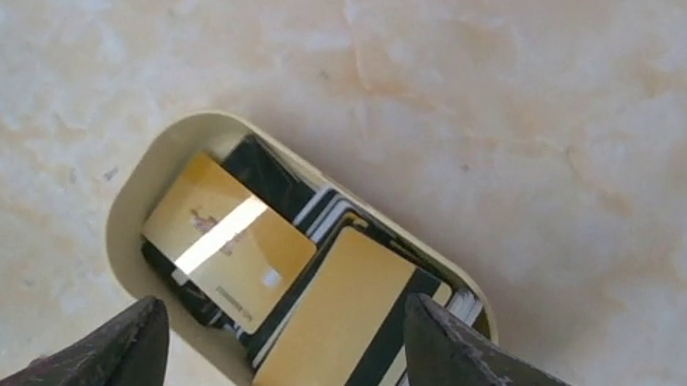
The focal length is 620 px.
Teleop here, how wide is the gold card near (232, 245) so I can set the jaws, in centimetres? 5.3 cm
How much distance separates the camera from the gold card near (232, 245), in centimetres? 30.8 cm
From this vantage point, how far off is the tan tray near (211, 132), in centimetres? 31.7 cm
